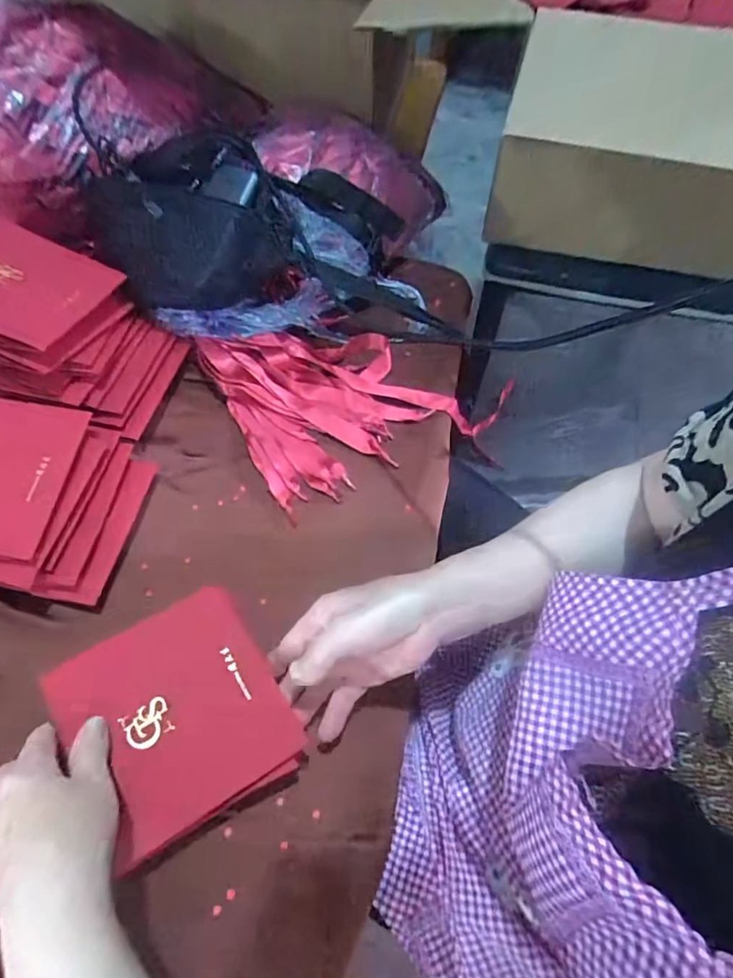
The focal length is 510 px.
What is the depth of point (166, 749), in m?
0.350
